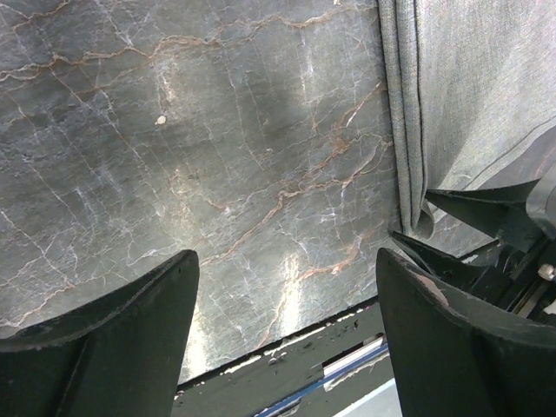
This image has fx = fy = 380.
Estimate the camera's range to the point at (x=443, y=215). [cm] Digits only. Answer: 31.9
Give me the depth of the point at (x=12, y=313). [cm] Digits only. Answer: 16.2
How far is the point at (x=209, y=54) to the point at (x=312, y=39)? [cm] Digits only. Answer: 5.6
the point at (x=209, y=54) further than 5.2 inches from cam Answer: yes
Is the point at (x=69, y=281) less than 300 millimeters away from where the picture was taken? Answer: yes
